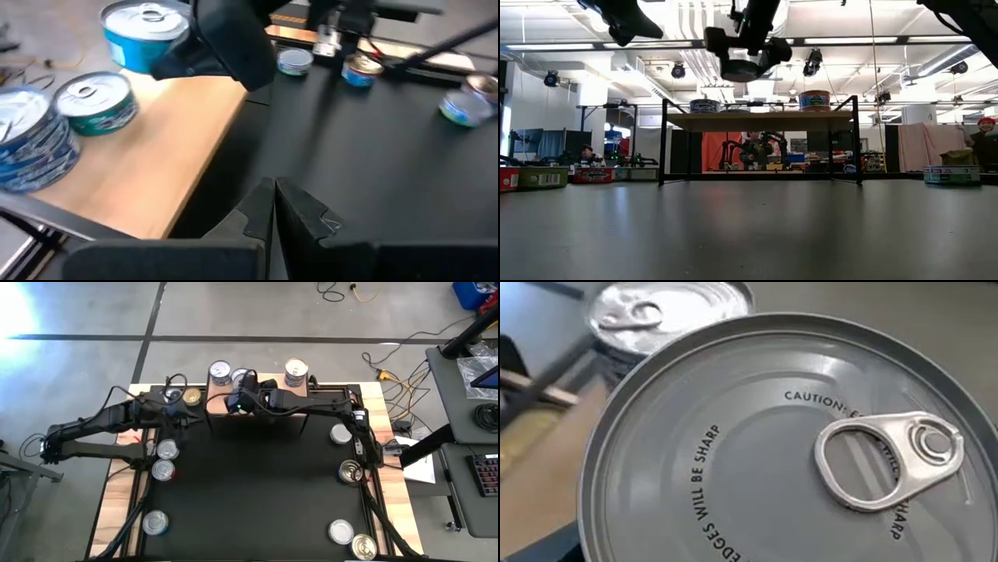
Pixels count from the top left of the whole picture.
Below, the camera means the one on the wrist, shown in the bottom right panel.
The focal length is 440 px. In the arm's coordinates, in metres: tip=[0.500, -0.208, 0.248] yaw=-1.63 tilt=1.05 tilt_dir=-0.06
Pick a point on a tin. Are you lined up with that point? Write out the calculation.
Tin: pixel (797, 504)
Spot straight below the gripper: (799, 528)
Gap right in the picture ≈ -0.003 m
Gap up in the picture ≈ -0.008 m (measured parallel to the ground, though from here the point appears above the landing spot)
Picture right, in the arm's axes = (cos(yaw), sin(yaw)) = (cos(-1.63), sin(-1.63)) = (-0.059, -0.998)
Picture up, in the arm's axes = (-sin(yaw), cos(yaw)) = (0.998, -0.059)
Move = gap right * picture right + gap up * picture up = -0.003 * (-0.059, -0.998) + (-0.008) * (0.998, -0.059) = (-0.008, 0.003) m
Target = tip + move = (0.500, -0.208) + (-0.008, 0.003) = (0.492, -0.205) m
Distance to move = sqrt((-0.008)^2 + 0.003^2) = 0.009 m
Lined up (within 0.02 m)? 0.009 < 0.02, so yes
